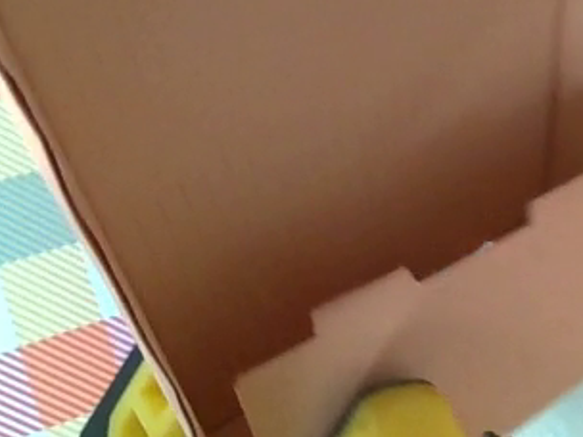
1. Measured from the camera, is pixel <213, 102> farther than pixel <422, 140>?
No.
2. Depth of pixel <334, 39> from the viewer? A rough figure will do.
I'd estimate 12 cm.
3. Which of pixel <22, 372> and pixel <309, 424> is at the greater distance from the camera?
Pixel <22, 372> is more distant.
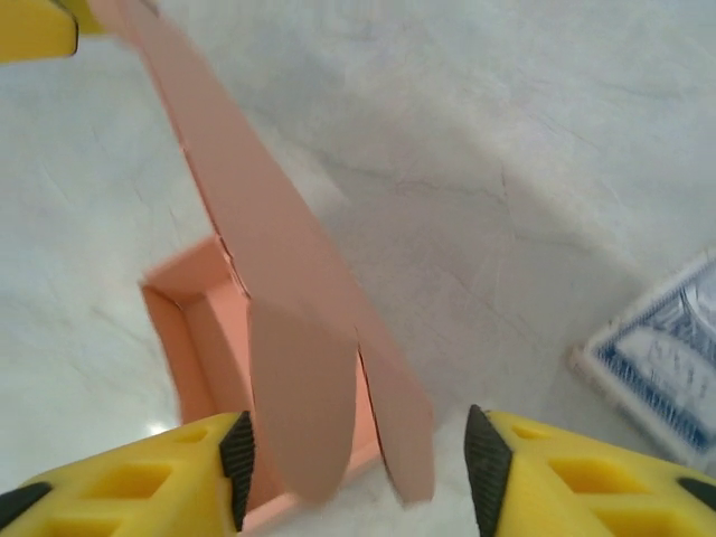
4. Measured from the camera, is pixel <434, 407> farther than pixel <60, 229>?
No.
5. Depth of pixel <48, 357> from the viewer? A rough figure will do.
I'd estimate 29 cm.
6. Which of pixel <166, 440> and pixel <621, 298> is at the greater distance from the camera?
Pixel <621, 298> is more distant.
